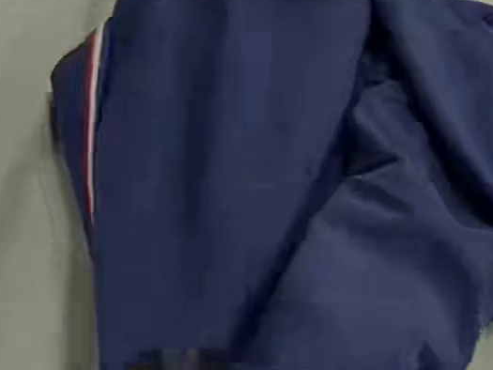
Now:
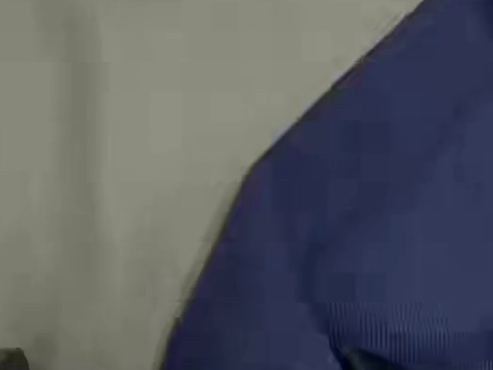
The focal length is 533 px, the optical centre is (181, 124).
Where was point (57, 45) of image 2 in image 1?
out of view
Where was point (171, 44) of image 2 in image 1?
out of view
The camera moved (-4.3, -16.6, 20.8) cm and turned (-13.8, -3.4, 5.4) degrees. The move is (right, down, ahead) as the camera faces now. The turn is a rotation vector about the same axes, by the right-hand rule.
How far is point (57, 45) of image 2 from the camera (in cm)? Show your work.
In image 1: out of view, so can't triangulate
Depth ≈ 13.7 cm
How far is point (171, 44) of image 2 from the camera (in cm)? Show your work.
In image 1: out of view, so can't triangulate
Depth ≈ 14.0 cm
